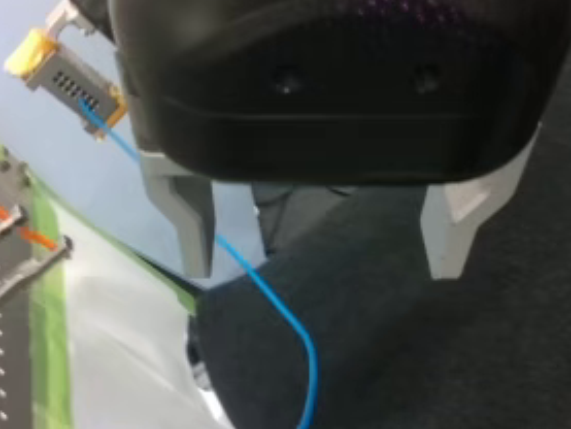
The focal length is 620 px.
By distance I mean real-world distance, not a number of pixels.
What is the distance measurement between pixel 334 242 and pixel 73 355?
429 millimetres

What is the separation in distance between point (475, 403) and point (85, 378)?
0.432 metres

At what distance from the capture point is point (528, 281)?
0.749 metres

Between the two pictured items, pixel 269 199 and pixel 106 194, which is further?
pixel 269 199

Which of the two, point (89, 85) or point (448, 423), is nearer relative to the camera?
point (89, 85)

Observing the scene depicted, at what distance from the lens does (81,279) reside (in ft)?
2.181

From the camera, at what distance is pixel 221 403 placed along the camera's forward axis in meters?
0.826

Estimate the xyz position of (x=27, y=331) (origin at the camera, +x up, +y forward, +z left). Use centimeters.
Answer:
(-9.6, 51.4, 21.3)

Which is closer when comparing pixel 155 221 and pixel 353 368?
pixel 353 368

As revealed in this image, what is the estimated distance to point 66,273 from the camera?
2.117 ft

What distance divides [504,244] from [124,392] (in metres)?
0.477

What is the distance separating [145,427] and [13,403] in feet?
0.585

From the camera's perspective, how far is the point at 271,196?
1284 millimetres

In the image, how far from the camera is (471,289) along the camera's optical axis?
769 mm

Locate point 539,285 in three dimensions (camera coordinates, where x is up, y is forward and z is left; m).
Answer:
(-0.084, 0.741, -0.297)

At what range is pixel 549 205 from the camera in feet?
2.516

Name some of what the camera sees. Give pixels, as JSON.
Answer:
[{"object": "blue cable", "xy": [285, 312]}]

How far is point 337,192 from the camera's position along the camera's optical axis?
119.3 cm
